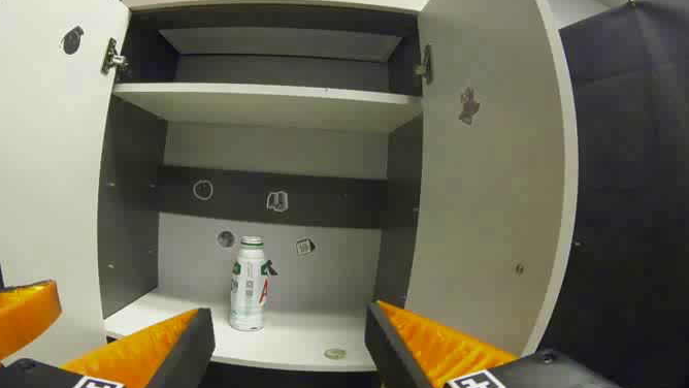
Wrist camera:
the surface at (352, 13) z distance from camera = 0.44 m
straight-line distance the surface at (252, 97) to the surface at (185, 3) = 0.21 m
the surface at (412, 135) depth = 0.55 m
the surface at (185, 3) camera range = 0.38 m
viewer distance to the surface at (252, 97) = 0.45 m
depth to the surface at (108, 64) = 0.35 m
